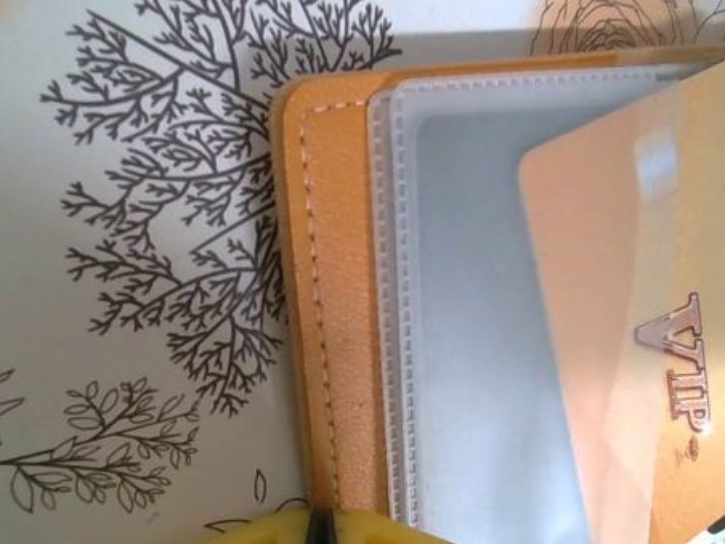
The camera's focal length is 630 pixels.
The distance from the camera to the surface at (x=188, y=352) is eight centimetres.
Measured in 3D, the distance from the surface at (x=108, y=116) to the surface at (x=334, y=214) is three centimetres.
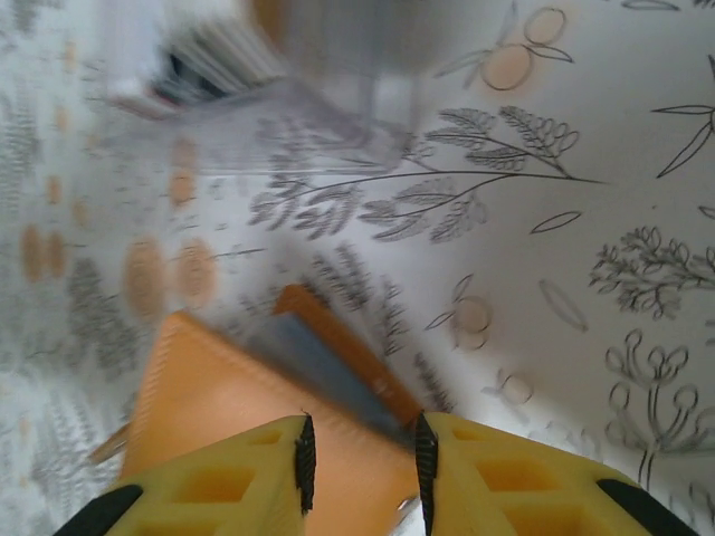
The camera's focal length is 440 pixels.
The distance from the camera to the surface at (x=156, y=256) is twenty centimetres.
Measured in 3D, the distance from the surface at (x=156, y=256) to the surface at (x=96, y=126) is nine centimetres.
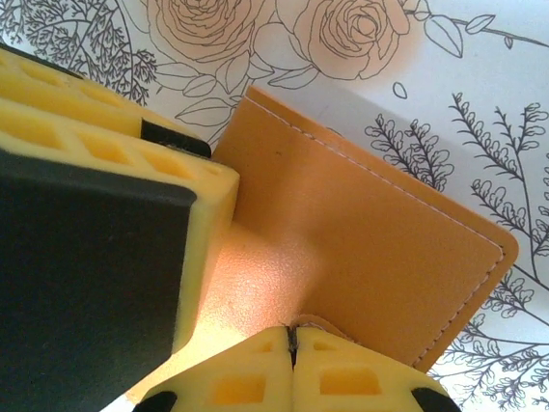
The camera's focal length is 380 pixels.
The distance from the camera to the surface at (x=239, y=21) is ten centimetres.
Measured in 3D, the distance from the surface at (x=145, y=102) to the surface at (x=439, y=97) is eight centimetres.
